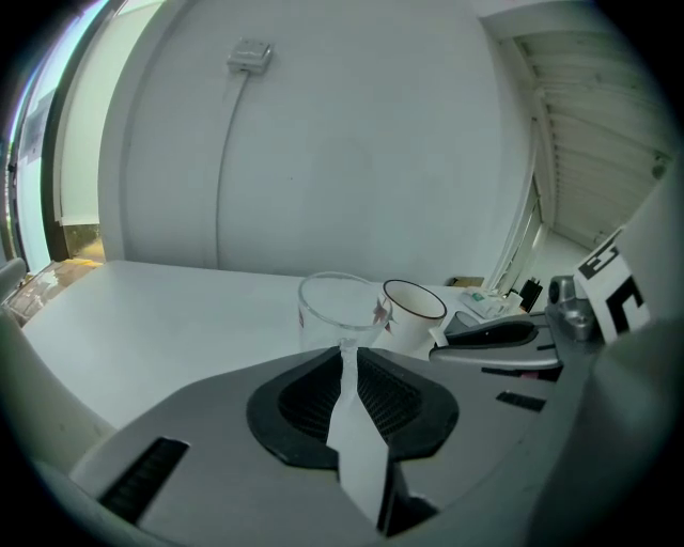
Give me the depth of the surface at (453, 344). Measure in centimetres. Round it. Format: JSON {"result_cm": 13}
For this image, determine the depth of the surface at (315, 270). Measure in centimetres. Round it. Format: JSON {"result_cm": 48}
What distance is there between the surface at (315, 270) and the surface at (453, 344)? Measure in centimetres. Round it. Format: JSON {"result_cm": 40}
